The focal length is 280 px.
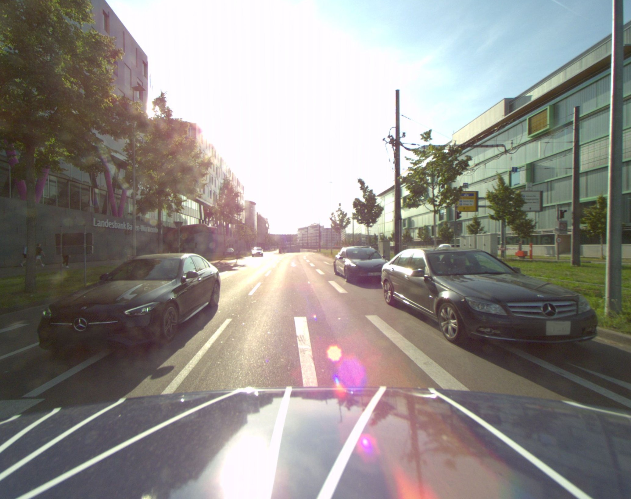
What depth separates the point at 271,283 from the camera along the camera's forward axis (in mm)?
12455

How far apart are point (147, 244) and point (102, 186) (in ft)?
32.3

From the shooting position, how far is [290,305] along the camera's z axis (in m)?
7.82

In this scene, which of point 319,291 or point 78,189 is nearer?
point 319,291

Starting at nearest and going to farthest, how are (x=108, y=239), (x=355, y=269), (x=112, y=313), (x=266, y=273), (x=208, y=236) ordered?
(x=112, y=313)
(x=355, y=269)
(x=266, y=273)
(x=108, y=239)
(x=208, y=236)

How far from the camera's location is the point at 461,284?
4844 millimetres

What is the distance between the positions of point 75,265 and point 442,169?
26634 millimetres

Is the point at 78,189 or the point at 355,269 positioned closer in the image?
the point at 355,269

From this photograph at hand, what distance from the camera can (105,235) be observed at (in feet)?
90.5

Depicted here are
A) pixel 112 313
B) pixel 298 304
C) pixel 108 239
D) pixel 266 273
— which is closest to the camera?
pixel 112 313

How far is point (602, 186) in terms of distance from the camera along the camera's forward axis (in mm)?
37260

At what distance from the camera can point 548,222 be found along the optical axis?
44332 millimetres

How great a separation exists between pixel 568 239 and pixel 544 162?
11.8 m

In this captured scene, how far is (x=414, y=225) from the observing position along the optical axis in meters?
77.0

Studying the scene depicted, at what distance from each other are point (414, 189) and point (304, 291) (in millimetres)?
6763

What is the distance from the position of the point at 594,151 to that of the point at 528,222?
412 inches

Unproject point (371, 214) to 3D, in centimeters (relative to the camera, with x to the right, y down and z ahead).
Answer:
(419, -269, 2198)

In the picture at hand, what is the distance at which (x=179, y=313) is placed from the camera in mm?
5023

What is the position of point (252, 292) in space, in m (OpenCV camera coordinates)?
(-2.39, 1.59, 10.10)

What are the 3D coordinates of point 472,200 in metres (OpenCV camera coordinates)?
(17.23, -5.36, 32.74)

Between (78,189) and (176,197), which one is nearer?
(176,197)

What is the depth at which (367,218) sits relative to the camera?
2147 cm

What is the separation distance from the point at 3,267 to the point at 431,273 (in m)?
26.3
